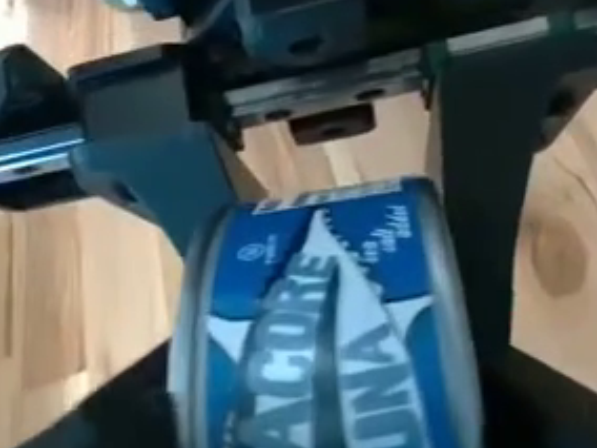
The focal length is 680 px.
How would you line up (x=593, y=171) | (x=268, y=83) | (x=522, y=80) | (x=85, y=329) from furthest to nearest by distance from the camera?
(x=85, y=329), (x=593, y=171), (x=268, y=83), (x=522, y=80)

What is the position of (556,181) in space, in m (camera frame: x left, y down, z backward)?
(-0.091, -0.015, -0.245)

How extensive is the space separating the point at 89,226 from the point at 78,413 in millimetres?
275

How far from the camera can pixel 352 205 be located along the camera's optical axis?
90mm

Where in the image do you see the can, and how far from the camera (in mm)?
[328,381], 74 mm

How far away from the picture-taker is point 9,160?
0.14 metres

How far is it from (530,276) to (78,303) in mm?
200

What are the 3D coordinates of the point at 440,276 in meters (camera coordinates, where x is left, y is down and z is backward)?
(-0.017, 0.006, -0.081)

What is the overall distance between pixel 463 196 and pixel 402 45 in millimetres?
33

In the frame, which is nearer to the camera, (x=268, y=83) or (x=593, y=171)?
(x=268, y=83)

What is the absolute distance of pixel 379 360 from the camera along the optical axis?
7.5 centimetres

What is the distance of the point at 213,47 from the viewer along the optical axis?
0.14 meters

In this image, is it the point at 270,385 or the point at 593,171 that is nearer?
the point at 270,385

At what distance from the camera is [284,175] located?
0.974 feet

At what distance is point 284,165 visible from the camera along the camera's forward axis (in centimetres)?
29.9

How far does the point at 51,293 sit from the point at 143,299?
5.7 cm

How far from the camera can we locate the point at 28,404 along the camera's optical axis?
0.30m

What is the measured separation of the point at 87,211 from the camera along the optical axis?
33.9 centimetres
